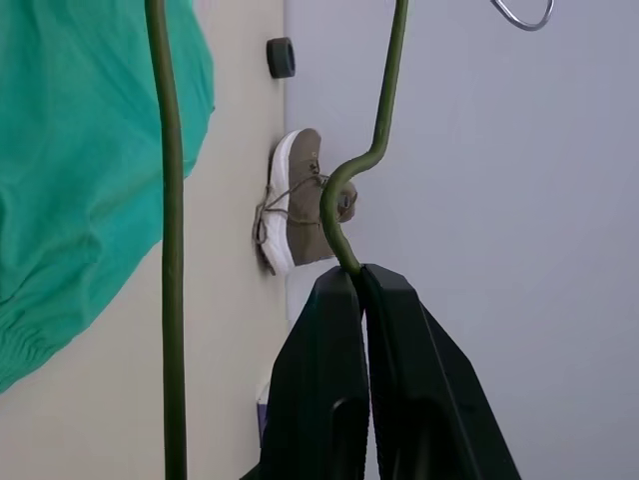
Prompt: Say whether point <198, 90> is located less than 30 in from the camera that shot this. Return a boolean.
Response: True

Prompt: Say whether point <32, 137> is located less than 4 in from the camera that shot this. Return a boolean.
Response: False

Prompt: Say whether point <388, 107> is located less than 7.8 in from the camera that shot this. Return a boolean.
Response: True

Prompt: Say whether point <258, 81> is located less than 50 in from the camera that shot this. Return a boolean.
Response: True

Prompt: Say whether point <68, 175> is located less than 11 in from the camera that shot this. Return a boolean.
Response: True

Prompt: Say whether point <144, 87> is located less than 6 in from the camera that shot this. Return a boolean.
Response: False

